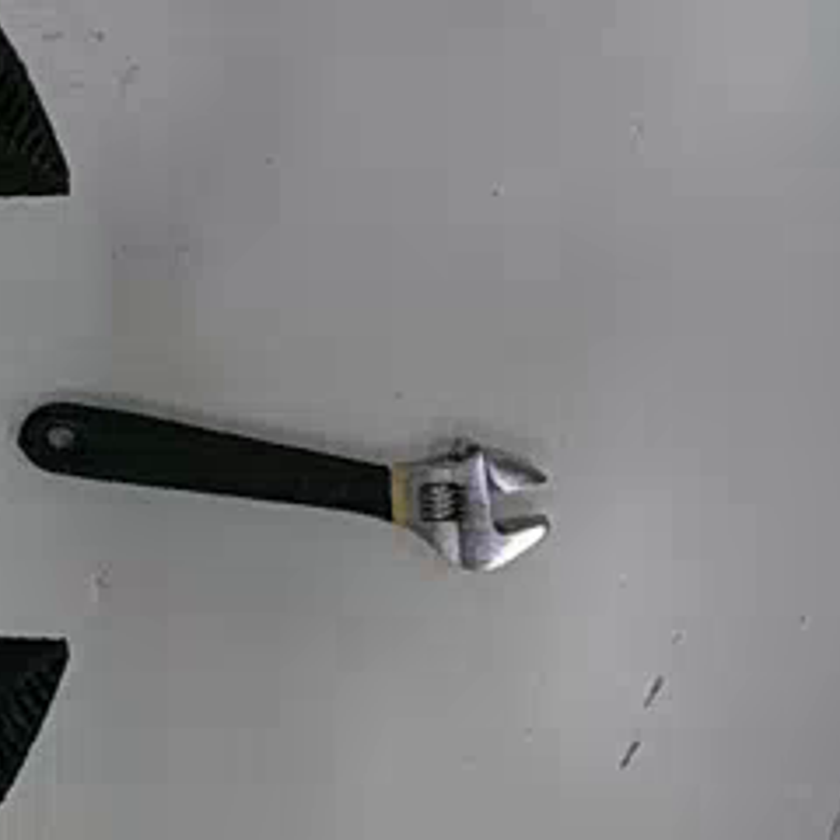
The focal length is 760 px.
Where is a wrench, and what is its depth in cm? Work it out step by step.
Position in the image: (99, 446)
Endpoints: (47, 406), (548, 525)
Size in pixels = √((548 - 47)² + (525 - 406)²) = 515 px
True size ≈ 18.7 cm
Distance = focal length × true size / size in pixels = 760 × 18.7 / 515 = 27.6 cm
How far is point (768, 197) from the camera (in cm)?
27.7
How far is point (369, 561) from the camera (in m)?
0.299
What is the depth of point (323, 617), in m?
0.304
